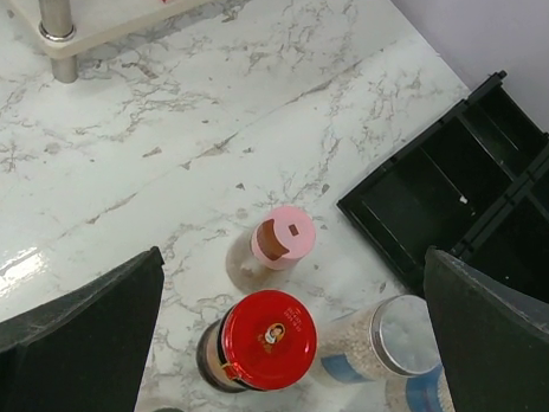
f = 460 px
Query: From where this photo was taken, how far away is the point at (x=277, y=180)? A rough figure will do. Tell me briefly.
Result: The point at (x=277, y=180) is at a depth of 0.52 m.
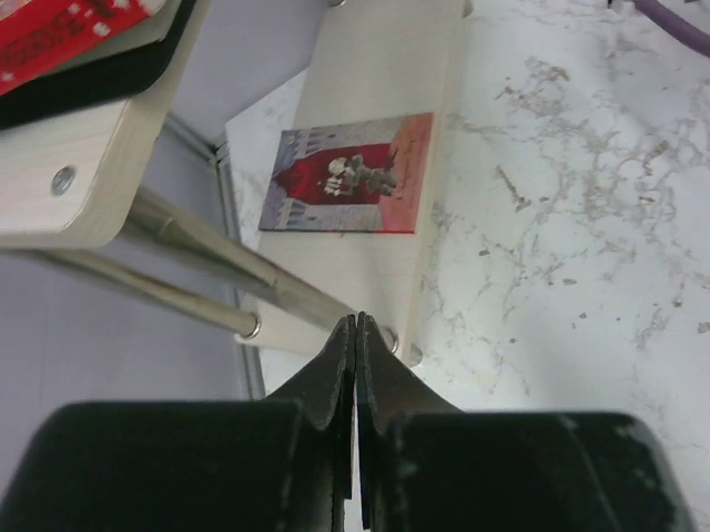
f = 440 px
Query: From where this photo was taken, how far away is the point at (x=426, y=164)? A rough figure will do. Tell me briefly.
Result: The point at (x=426, y=164) is at a depth of 0.42 m.
